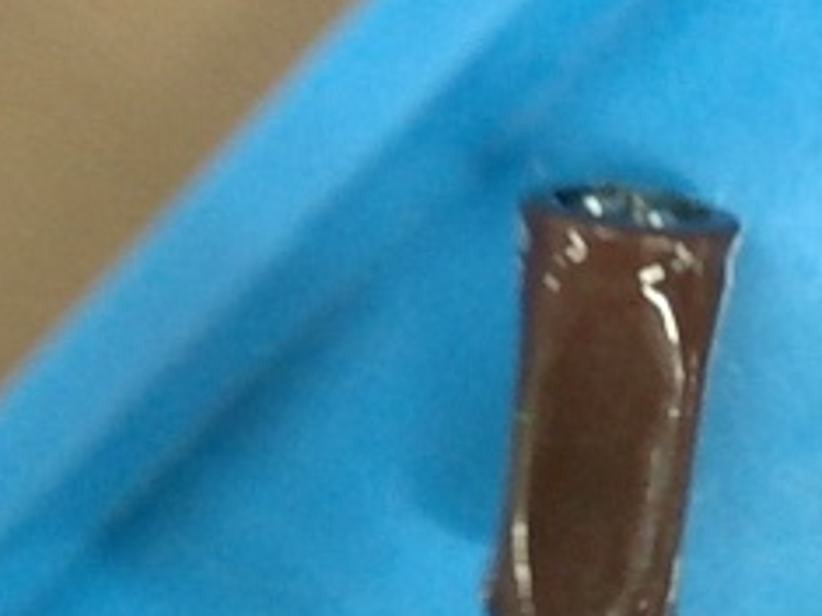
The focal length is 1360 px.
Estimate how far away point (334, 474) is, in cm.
21.5
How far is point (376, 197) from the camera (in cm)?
18.5
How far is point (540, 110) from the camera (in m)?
0.194
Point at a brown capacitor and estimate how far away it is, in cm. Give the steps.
Location: (620, 260)
Edge pixels: (517, 408), (693, 435)
Span in pixels = sqrt((693 - 517)^2 + (435 - 408)^2) = 178 px
Real span ≈ 2.3 cm
Depth = focal length * real span / span in pixels = 1360 * 2.3 / 178 = 17.6 cm
